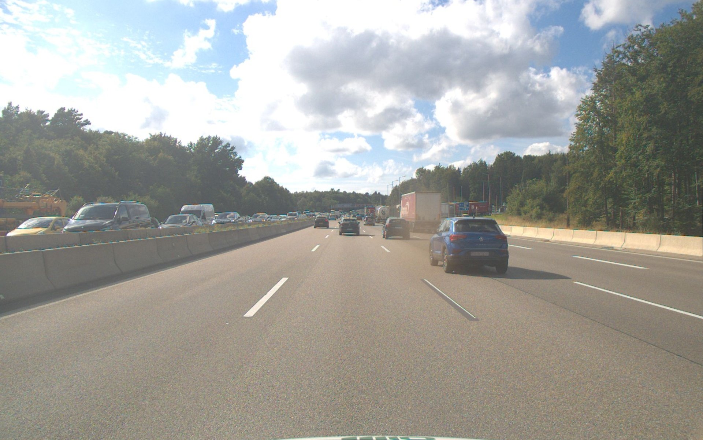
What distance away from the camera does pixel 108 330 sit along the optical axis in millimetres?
7909

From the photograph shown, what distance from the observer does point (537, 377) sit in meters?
5.69

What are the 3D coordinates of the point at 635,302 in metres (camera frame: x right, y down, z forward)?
(5.20, 1.53, 11.06)

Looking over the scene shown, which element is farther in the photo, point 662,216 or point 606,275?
point 662,216

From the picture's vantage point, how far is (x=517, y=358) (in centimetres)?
652

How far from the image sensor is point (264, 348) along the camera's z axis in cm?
698

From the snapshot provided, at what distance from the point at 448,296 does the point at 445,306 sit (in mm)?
1597

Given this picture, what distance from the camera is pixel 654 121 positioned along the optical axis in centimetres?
7162

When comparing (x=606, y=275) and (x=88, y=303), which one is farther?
(x=606, y=275)

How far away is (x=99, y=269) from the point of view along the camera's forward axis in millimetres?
14052

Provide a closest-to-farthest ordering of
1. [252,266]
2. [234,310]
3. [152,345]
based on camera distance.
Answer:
[152,345]
[234,310]
[252,266]

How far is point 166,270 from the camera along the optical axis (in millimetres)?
16640

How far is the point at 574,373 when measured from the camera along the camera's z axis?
5.84m

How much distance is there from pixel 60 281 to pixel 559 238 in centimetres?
3435

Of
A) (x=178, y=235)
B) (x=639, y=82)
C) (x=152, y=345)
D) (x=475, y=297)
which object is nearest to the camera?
(x=152, y=345)

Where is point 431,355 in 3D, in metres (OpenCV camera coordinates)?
(0.85, 1.50, 6.72)

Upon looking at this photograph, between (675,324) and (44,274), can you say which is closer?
(675,324)

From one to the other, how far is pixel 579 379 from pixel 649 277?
11.4 metres

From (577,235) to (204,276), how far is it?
28.4m

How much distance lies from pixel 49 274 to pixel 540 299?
31.5 feet

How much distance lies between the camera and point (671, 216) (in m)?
76.7

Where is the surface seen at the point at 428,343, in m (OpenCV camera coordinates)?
(0.88, 1.51, 7.34)

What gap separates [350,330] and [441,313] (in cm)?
198
